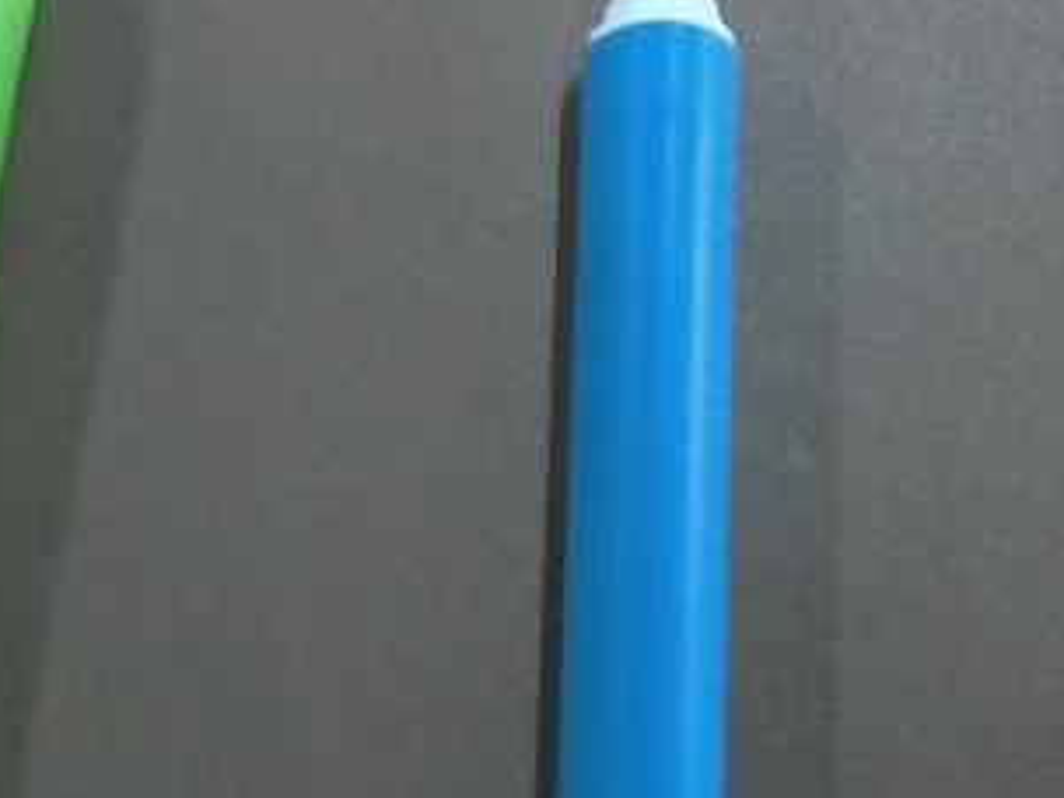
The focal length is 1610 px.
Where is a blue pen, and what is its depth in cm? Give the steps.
Position in the image: (652, 306)
Endpoints: (567, 562), (724, 566)
Size in the image = √((724 - 567)² + (566 - 562)²) = 157 px
True size ≈ 1.5 cm
Depth = focal length × true size / size in the image = 1610 × 1.5 / 157 = 15.4 cm
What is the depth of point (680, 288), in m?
0.156
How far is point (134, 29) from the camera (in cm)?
17.8
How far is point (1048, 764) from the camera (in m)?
0.158
